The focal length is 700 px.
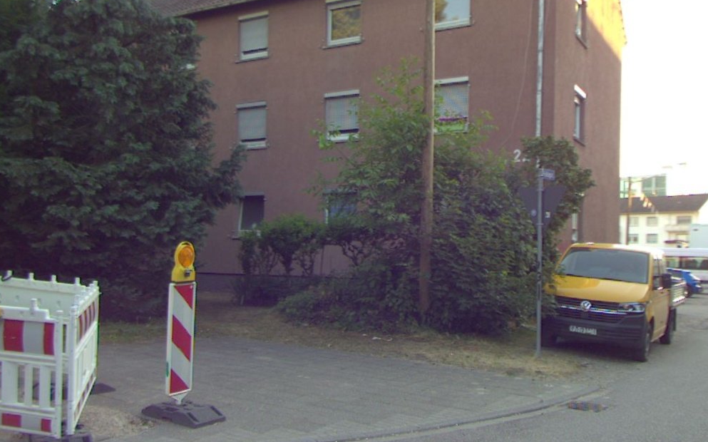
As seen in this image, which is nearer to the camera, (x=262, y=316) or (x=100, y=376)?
(x=100, y=376)

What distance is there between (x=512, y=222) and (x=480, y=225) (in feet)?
3.03

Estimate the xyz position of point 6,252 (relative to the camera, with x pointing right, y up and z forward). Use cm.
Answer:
(-694, -61, 1401)

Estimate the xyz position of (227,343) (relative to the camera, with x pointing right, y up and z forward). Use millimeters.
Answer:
(-2121, -1989, 11708)

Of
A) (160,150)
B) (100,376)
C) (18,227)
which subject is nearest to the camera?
(100,376)

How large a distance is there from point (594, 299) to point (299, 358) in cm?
511

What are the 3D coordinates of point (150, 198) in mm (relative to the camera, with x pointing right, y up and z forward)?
(-3980, 412, 13769)

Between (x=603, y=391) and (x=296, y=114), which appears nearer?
(x=603, y=391)

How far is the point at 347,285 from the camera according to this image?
13981 millimetres

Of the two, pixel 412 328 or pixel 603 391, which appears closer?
pixel 603 391

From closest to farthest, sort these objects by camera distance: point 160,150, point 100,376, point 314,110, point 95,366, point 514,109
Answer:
point 100,376 < point 95,366 < point 160,150 < point 514,109 < point 314,110

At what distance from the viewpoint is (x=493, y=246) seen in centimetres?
1334

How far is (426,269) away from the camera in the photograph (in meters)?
12.6

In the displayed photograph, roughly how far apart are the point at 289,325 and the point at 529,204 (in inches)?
207

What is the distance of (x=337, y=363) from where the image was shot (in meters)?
10.3

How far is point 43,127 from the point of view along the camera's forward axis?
12509 millimetres

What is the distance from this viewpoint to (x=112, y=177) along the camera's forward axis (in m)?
13.8

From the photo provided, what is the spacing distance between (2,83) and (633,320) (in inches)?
507

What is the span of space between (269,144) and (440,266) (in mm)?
10893

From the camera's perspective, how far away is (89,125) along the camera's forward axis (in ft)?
46.3

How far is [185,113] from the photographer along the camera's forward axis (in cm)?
1604

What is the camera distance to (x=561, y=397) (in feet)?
28.7

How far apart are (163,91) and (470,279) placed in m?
6.58
